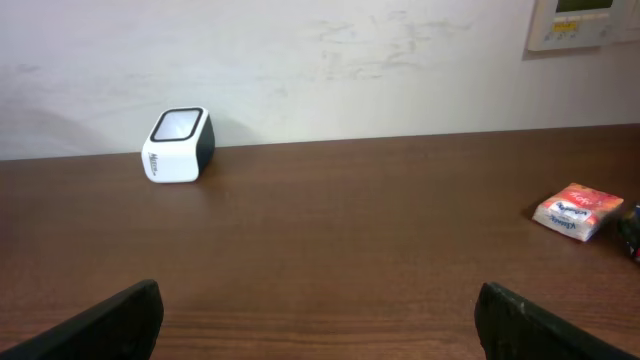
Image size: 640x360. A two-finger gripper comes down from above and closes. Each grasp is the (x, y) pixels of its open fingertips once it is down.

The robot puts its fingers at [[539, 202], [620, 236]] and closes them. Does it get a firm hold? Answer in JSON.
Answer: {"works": false, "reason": "blocked"}

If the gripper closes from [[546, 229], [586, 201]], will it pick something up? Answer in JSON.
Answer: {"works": true}

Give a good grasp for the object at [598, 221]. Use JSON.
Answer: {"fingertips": [[526, 210], [604, 244]]}

